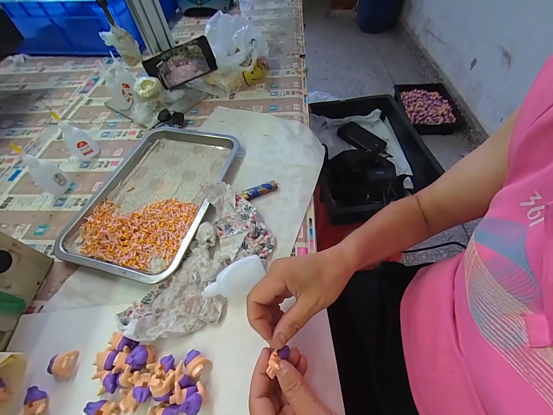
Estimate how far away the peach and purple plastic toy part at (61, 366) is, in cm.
29.2
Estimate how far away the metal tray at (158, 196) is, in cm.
44.7
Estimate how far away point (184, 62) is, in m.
0.608
